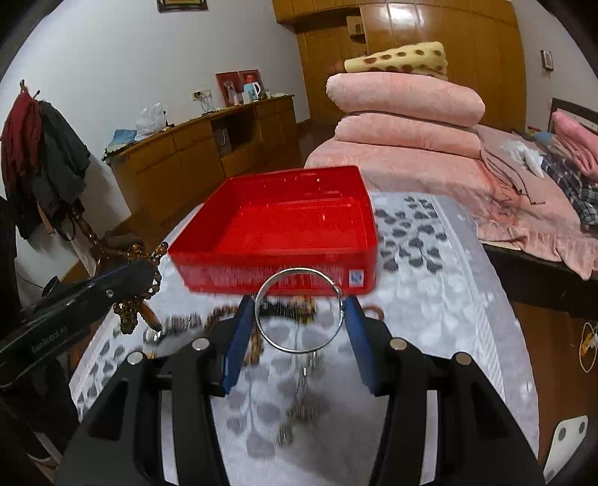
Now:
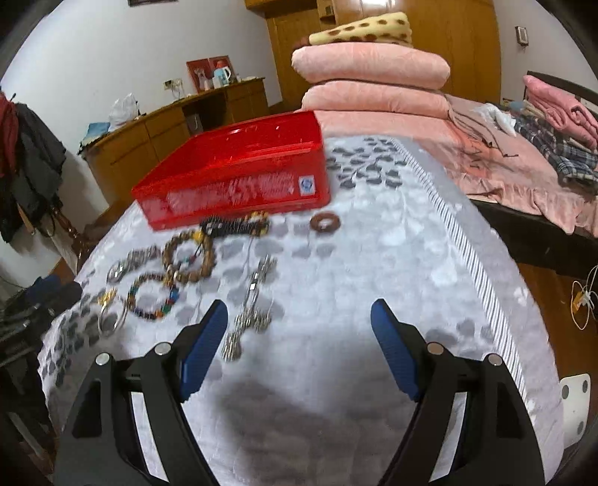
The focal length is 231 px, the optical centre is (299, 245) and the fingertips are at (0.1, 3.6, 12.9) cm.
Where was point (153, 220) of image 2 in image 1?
[190, 283]
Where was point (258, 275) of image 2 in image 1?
[306, 370]
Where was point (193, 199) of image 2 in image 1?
[236, 274]
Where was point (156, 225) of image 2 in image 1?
[194, 287]
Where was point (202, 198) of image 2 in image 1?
[246, 275]
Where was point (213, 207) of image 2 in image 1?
[258, 284]
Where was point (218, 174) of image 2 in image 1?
[266, 259]
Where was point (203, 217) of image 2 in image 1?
[246, 291]
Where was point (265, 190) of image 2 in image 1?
[314, 278]
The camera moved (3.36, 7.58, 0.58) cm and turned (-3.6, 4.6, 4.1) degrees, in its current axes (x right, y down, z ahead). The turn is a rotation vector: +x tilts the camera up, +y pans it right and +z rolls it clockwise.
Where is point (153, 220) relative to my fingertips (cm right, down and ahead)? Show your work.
Match in image 1: (190, 283)
Lens distortion: too large to triangulate
Depth: about 26.0 cm
Right of the camera: about -19.5 cm
Down from the camera: about -3.3 cm
Offset = (right, down, depth) - fingertips = (-19.5, -3.3, 26.0) - (0.1, 3.6, 12.9) = (-19.6, -6.9, 13.1) cm
Between the fingers? no
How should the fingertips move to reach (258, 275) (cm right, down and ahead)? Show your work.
Match in image 1: (306, 370)
Lens distortion: too large to triangulate
Depth: about 19.2 cm
Right of the camera = (x - centre x) * depth / focal length = (258 - 299) * 19.2 / 231 = -3.4 cm
Down from the camera = (y - centre y) * depth / focal length = (275 - 245) * 19.2 / 231 = 2.5 cm
Offset = (right, down, depth) - fingertips = (-3.4, 2.5, 19.2) - (0.1, 3.6, 12.9) = (-3.5, -1.1, 6.3) cm
Between the fingers? no
